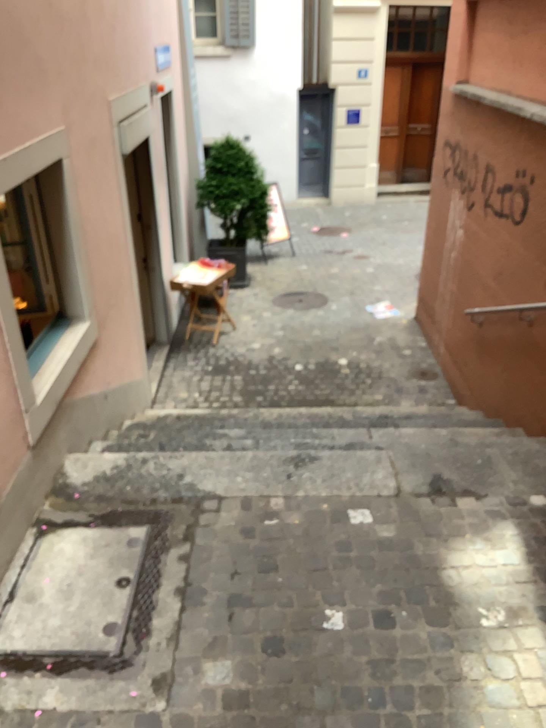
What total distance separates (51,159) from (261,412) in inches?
95.8

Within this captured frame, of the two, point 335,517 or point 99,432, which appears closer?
point 335,517

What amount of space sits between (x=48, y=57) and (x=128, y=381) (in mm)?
2268

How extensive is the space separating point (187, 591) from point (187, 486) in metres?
0.70

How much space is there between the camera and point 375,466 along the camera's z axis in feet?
10.6

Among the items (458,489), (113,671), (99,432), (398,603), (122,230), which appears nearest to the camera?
(113,671)

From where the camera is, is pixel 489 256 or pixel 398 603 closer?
pixel 398 603

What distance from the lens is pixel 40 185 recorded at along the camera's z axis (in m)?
3.31

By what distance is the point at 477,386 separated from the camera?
15.3 ft

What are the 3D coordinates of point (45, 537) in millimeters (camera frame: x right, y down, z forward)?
(-1007, 807, 2729)

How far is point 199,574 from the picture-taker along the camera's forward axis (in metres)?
2.54

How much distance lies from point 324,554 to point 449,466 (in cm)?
97

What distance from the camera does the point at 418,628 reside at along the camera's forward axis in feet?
7.49

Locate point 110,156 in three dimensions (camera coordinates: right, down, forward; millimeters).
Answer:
(-1126, -1397, 4293)

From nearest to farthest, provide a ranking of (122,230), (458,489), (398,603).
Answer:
(398,603) < (458,489) < (122,230)

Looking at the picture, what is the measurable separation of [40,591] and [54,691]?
0.48 metres

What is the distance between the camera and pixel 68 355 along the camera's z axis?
3.38 meters

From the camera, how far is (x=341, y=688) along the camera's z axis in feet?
6.77

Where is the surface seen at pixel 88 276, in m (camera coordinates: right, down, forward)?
(-1.22, -0.53, 4.09)

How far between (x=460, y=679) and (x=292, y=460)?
143cm

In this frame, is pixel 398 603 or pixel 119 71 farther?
pixel 119 71

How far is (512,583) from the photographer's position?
8.13ft

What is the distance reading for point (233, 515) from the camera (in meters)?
2.89
